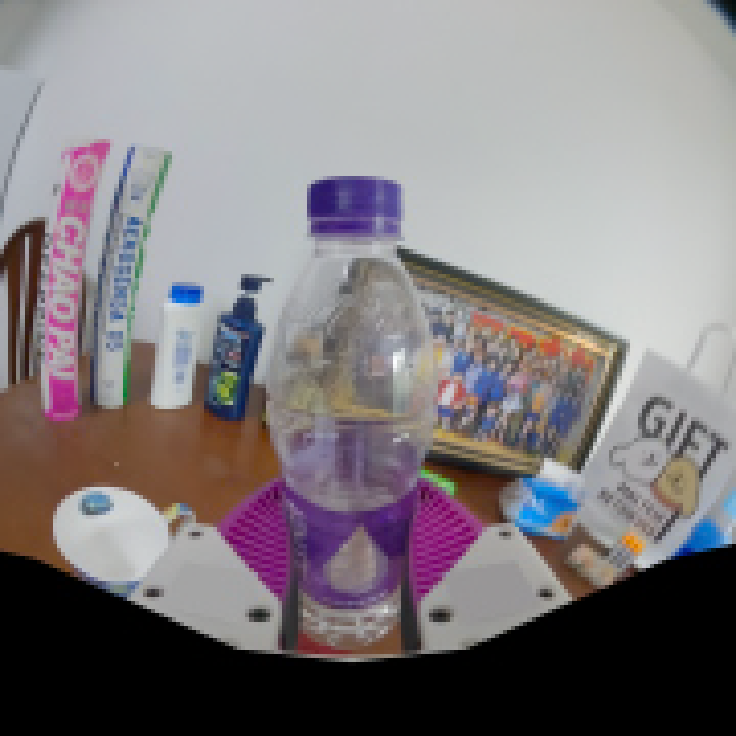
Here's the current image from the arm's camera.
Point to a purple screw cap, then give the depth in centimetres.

x=353, y=202, 8.6cm

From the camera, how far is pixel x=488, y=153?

57.7cm

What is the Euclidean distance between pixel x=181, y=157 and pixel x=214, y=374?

47.6cm

